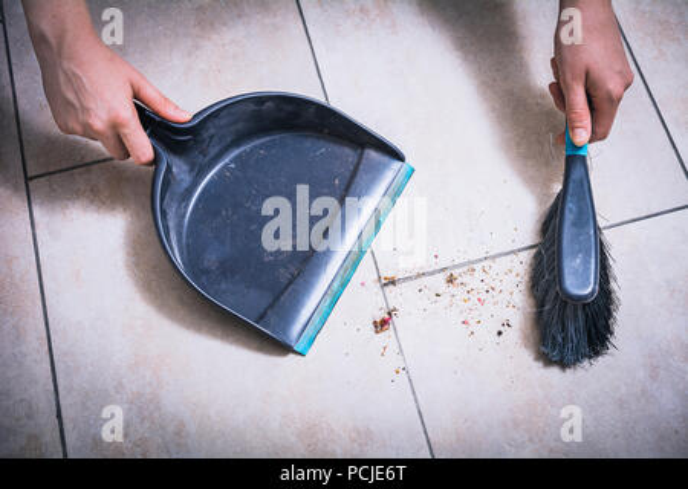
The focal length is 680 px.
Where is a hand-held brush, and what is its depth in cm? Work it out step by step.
Position in the image: (574, 272)
Edges: (567, 129), (574, 364)
Apparent size = √((574 - 567)² + (364 - 129)²) = 235 px
Real size ≈ 21.7 cm
Depth = focal length × real size / apparent size = 680 × 21.7 / 235 = 62.8 cm
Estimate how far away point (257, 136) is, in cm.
72.1
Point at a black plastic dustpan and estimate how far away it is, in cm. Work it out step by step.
Position in the image: (271, 207)
Edges: (139, 112), (356, 265)
Apparent size = √((356 - 139)² + (265 - 112)²) = 266 px
Real size ≈ 27.1 cm
Depth = focal length × real size / apparent size = 680 × 27.1 / 266 = 69.3 cm
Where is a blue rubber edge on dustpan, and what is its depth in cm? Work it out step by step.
Position in the image: (353, 260)
Edges: (298, 352), (410, 165)
Apparent size = √((410 - 298)² + (352 - 165)²) = 218 px
Real size ≈ 21.8 cm
Depth = focal length × real size / apparent size = 680 × 21.8 / 218 = 68.0 cm
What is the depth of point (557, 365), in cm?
68.2
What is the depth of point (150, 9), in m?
0.783
